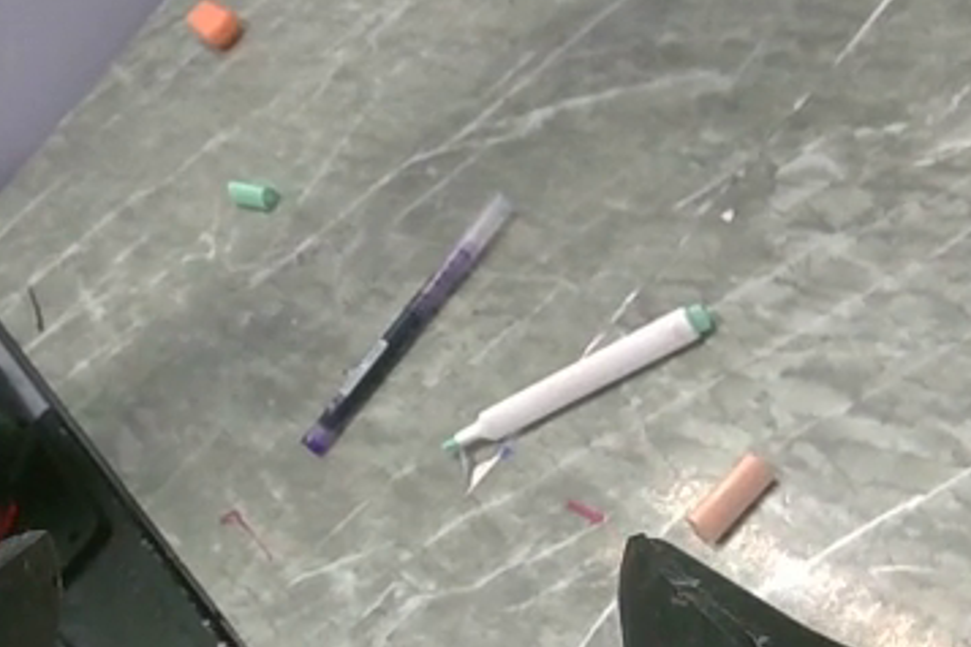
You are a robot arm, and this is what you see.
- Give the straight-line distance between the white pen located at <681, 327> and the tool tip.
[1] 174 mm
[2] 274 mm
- 2
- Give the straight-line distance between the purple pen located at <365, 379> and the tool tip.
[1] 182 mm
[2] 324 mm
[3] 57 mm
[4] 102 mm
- 2
